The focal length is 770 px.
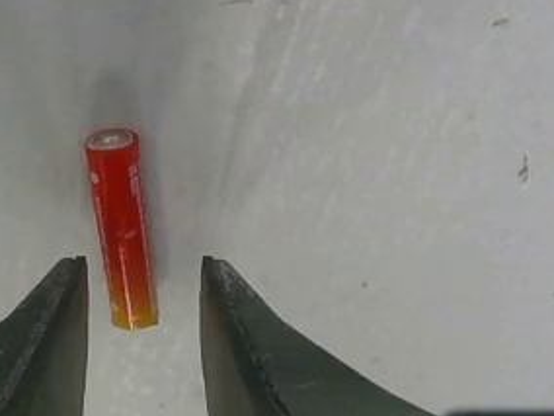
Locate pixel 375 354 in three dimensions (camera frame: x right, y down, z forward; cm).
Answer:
(2.2, 3.4, 18.5)

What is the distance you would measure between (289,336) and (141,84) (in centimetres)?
6.1

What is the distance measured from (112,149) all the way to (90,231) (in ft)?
0.081

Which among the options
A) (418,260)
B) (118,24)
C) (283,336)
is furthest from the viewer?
(418,260)

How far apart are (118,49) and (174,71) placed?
0.037 ft

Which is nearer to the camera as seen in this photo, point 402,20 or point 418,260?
point 402,20

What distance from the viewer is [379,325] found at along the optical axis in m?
0.181

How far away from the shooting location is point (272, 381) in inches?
3.42

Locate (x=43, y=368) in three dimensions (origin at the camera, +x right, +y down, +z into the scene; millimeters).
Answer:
(-28, 19, 89)

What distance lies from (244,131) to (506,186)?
0.185 ft

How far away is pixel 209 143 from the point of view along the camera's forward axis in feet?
0.490

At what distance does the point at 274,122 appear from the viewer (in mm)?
149

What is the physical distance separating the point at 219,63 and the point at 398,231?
5.5 cm

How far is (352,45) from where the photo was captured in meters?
0.144

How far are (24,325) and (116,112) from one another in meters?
0.054

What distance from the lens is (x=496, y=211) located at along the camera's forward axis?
0.556 ft

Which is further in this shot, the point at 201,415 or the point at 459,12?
the point at 201,415

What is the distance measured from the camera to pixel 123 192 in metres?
0.142

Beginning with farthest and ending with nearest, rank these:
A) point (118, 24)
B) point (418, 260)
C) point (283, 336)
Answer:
point (418, 260), point (118, 24), point (283, 336)

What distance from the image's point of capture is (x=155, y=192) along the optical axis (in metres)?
0.153

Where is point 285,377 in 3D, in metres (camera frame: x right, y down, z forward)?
(0.001, 0.019, 0.088)

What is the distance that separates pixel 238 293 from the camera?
121 millimetres
